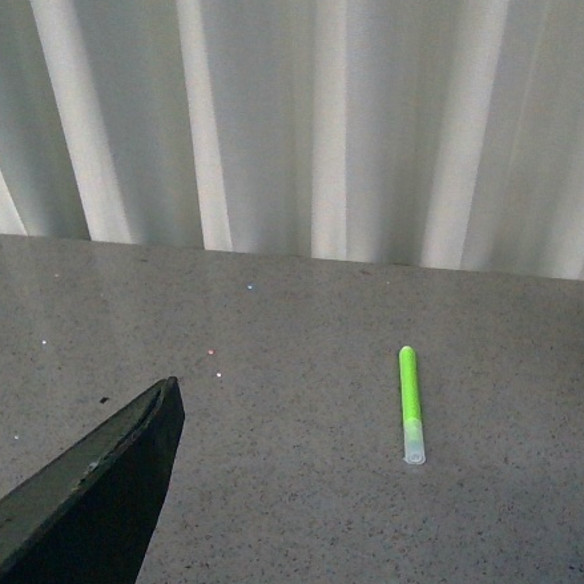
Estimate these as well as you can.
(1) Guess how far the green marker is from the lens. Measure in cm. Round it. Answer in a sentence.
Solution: The camera is separated from the green marker by 44 centimeters.
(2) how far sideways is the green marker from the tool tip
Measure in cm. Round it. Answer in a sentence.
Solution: Seen from the wrist camera, the green marker is offset from the fingertips by 5 centimeters right.
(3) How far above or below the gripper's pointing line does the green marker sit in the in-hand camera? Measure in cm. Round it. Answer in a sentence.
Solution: The TCP, moving up or down in the tool frame to center on the green marker, needs to go 25 centimeters down.
